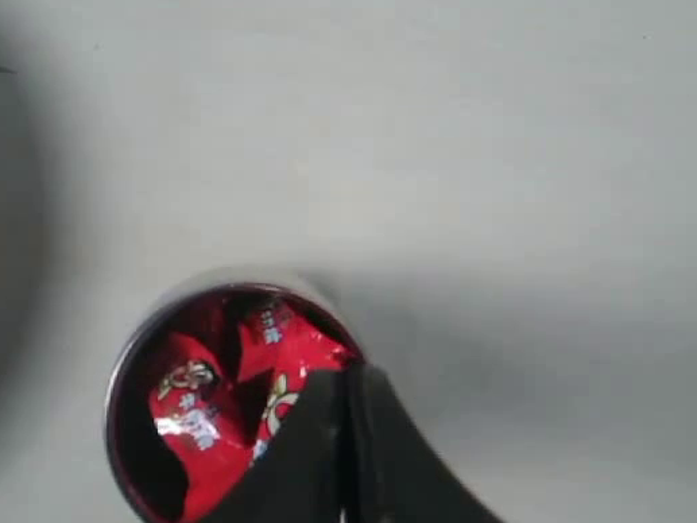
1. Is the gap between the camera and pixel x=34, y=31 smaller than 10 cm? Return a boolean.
false
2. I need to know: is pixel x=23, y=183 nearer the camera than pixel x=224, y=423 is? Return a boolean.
false
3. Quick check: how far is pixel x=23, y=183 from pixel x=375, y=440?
~18.7 cm
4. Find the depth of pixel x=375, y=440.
~9.0 cm
